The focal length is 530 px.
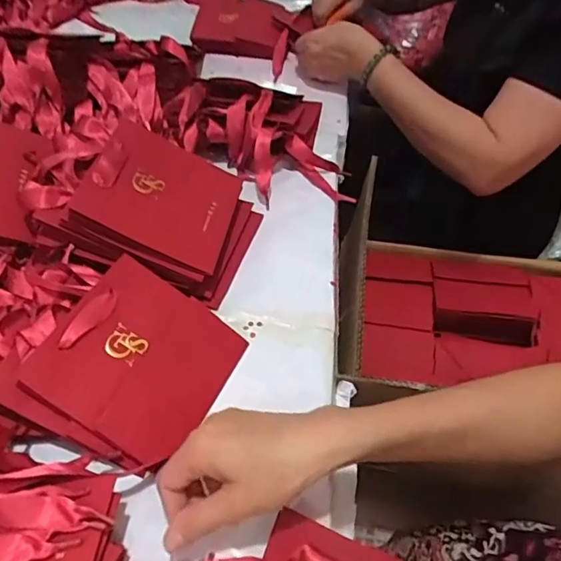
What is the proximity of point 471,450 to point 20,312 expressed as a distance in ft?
1.228

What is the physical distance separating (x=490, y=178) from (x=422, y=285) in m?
0.183

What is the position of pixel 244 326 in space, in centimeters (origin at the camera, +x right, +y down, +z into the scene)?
(-3.5, 4.4, 51.0)

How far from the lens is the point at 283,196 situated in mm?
624

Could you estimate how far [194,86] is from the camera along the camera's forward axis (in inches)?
25.33

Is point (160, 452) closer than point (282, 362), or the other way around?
point (160, 452)

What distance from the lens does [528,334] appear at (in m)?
0.762

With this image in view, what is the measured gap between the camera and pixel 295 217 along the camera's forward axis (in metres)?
0.605

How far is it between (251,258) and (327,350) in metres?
0.135

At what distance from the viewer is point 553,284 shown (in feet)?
2.619

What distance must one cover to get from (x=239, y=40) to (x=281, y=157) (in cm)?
29.4

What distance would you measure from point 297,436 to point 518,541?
25.2 cm

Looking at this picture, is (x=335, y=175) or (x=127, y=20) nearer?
(x=335, y=175)

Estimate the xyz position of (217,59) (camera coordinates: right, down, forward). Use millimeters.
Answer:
(-102, -358, 864)

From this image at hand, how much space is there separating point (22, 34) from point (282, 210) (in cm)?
40.4

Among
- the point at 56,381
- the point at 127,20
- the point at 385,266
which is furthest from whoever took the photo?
the point at 127,20

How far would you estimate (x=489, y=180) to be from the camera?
2.385 feet

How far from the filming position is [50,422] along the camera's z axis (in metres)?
0.408

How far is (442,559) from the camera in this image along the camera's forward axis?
0.476 metres

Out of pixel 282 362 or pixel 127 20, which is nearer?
pixel 282 362

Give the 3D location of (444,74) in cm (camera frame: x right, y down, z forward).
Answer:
(25.4, -31.9, 82.5)

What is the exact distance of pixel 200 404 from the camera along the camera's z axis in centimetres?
45.0

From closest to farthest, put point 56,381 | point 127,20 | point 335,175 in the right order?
point 56,381, point 335,175, point 127,20
